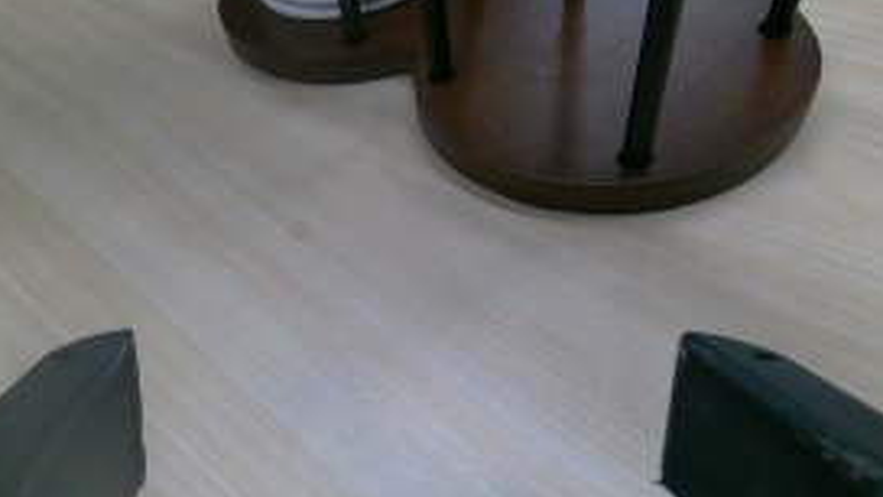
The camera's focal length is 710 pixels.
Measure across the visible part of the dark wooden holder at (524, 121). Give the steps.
Real size ≈ 17.8 cm
Opposite edges: (227, 36), (807, 110)
Apparent size = √((807 - 227)² + (110 - 36)²) = 585 px
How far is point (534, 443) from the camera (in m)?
0.145
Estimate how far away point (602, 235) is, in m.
0.174
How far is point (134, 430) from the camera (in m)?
0.100
